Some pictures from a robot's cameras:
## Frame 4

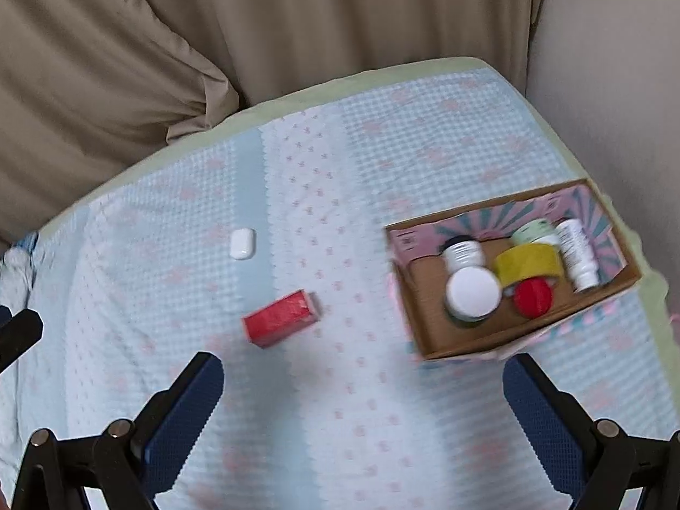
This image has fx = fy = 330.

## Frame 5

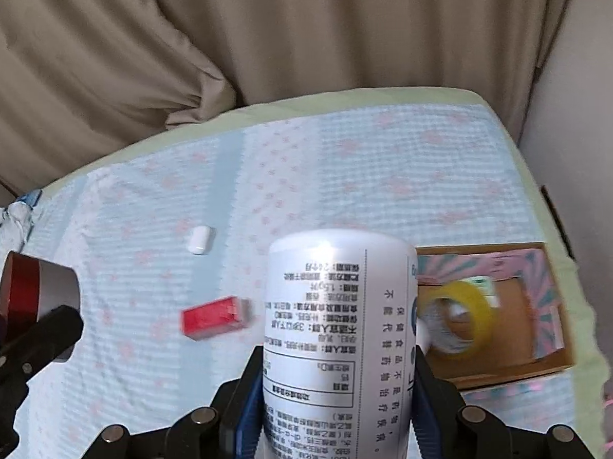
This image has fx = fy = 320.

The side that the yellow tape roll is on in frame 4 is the right.
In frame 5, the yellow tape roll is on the right.
